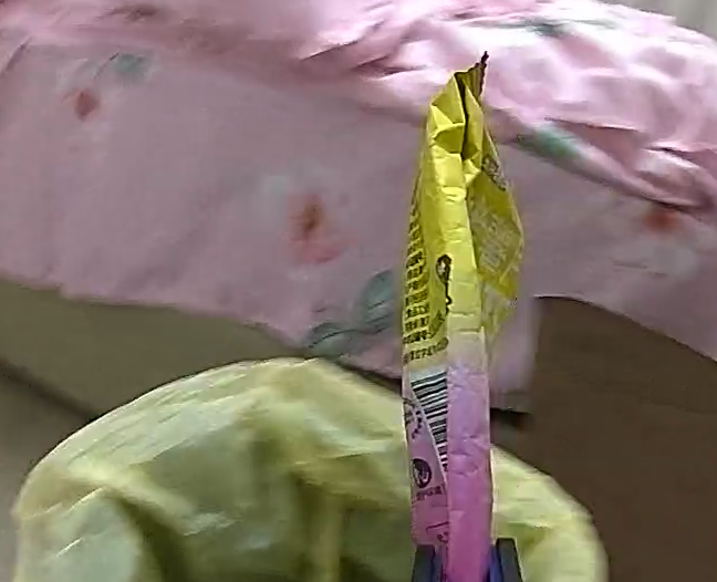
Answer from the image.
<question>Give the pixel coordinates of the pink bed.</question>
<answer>(241, 118)</answer>
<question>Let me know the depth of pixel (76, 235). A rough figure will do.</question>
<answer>approx. 77 centimeters</answer>
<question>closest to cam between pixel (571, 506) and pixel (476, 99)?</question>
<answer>pixel (476, 99)</answer>
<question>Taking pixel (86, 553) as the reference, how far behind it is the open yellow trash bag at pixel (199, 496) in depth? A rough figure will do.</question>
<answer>approx. 6 centimeters</answer>
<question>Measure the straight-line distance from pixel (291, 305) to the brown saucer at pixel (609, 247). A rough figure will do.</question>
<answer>brown saucer not visible</answer>
